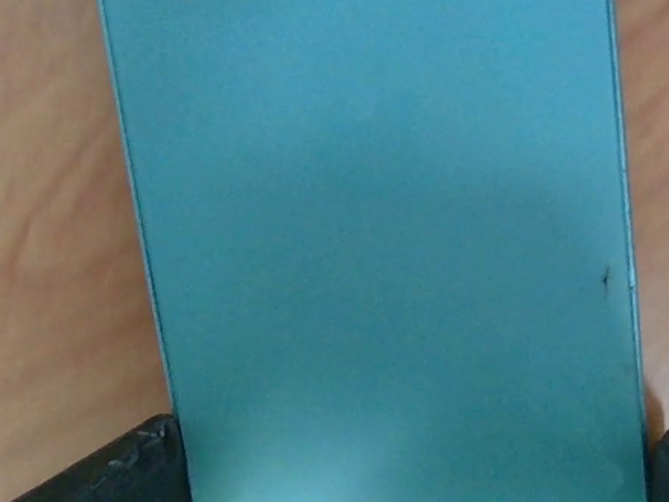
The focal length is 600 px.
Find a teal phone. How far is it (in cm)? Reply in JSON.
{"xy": [367, 72], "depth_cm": 8.0}
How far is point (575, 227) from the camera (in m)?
0.082
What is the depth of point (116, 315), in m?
0.095
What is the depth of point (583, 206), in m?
0.082
